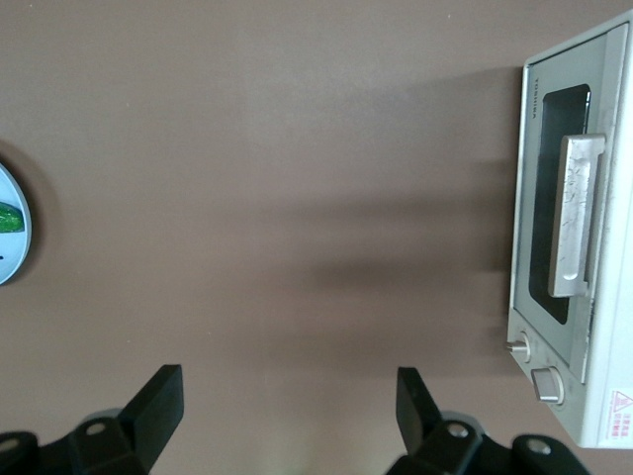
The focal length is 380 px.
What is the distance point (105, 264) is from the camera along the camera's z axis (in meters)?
0.56

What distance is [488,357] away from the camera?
0.55 m

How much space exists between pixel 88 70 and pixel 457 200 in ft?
1.67

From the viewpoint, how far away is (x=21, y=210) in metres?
0.53

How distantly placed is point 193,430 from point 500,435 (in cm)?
48.7

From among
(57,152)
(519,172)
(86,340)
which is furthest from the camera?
(86,340)

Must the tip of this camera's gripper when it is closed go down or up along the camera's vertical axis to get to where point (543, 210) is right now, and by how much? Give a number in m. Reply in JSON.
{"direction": "up", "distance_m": 0.083}

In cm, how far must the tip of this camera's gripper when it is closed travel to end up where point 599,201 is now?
28.1

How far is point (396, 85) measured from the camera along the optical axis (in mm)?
468

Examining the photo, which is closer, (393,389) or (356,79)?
(356,79)

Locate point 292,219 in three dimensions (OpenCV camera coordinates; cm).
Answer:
(-3.9, -2.6, 52.0)

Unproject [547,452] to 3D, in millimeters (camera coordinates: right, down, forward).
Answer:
(53, 50, 88)

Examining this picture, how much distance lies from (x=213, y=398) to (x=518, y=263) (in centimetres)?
49.1

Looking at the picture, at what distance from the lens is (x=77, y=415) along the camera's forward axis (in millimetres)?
628

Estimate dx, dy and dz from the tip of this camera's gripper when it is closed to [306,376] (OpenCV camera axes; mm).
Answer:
(-13, 157, 424)

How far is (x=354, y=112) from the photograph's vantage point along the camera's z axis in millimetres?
480

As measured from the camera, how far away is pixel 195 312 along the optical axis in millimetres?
566

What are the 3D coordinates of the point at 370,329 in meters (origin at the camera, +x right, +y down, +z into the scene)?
(0.072, 0.132, 0.551)

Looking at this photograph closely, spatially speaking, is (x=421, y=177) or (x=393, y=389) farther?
(x=393, y=389)

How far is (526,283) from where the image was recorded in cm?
45.7

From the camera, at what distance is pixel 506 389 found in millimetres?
559

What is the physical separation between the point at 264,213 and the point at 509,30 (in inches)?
14.73

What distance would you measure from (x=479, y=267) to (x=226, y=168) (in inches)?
14.40

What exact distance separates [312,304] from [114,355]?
32.8 centimetres

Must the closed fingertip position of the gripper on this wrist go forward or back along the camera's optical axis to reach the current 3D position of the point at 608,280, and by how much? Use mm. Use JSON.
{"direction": "forward", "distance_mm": 147}

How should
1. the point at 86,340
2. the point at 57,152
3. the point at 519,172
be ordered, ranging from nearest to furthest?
the point at 519,172
the point at 57,152
the point at 86,340
